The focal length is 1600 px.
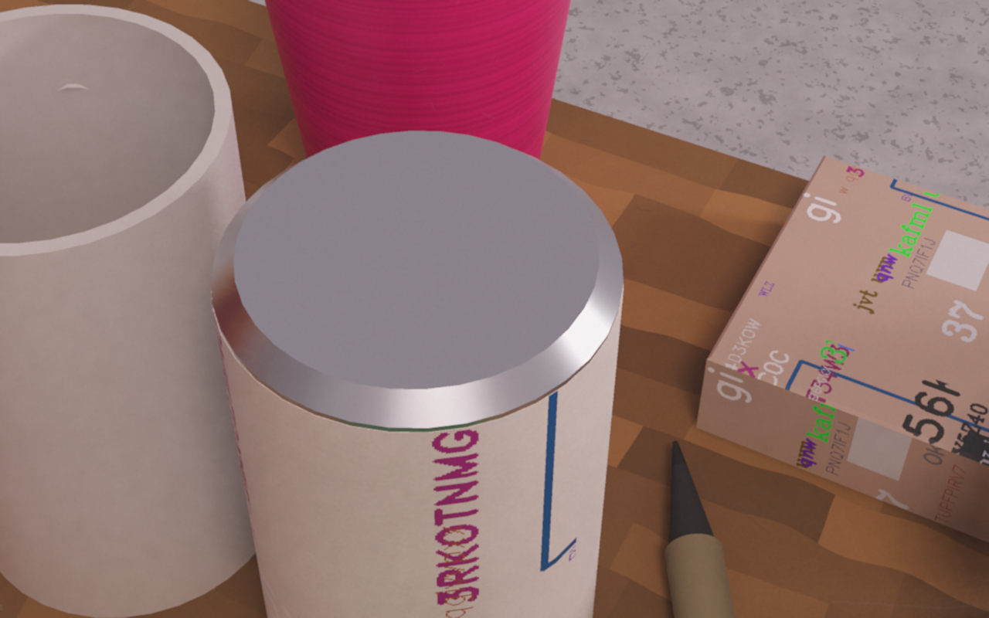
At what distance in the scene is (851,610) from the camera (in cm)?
35.2

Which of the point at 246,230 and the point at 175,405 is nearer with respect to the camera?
the point at 246,230

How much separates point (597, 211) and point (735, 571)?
0.12 meters

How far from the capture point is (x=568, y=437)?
0.25 metres

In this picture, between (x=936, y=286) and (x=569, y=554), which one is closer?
(x=569, y=554)

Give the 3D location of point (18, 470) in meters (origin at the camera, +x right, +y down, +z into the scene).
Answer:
(-0.093, 0.032, 0.313)

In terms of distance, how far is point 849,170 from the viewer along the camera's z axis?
1.348 feet

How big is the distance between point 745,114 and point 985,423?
4.400 ft

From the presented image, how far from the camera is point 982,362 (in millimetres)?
366

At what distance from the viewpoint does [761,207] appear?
0.44 m

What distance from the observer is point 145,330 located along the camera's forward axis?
11.45 inches

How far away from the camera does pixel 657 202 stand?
441mm

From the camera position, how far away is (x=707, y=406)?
379 mm

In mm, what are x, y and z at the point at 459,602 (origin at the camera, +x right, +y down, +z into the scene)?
(-6, 49, 270)

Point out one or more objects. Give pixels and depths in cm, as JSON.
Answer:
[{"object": "can", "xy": [421, 380], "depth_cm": 23.6}]

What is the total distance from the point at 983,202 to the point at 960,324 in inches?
49.76

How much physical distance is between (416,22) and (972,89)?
145.6 cm

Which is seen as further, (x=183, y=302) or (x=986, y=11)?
(x=986, y=11)
